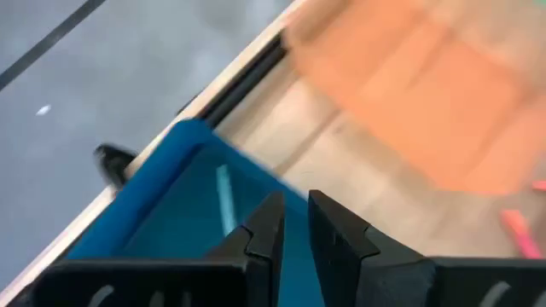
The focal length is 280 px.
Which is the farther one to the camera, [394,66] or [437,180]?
[394,66]

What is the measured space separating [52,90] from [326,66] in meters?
1.485

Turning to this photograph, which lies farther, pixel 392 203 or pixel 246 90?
pixel 246 90

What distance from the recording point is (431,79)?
0.314 metres

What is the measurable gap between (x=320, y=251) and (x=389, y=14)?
0.341 m

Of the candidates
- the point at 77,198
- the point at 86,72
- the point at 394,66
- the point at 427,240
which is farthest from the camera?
the point at 86,72

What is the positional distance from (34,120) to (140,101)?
505 millimetres

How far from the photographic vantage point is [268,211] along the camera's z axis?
84 millimetres

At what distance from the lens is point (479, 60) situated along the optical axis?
31.7cm

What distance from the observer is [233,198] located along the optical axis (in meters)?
0.297

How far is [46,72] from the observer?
1.314m

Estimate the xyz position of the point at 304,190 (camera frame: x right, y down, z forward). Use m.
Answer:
(0.032, 0.037, 0.297)

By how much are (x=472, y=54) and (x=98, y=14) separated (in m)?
1.645

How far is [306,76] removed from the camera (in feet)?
1.067

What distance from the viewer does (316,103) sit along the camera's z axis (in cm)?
31.8

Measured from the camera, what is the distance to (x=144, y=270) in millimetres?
34

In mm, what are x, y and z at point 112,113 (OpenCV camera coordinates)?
(-740, -191, 1248)

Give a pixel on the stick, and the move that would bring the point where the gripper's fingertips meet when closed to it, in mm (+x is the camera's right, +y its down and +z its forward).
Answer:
(223,198), offset (-65, 26, 187)
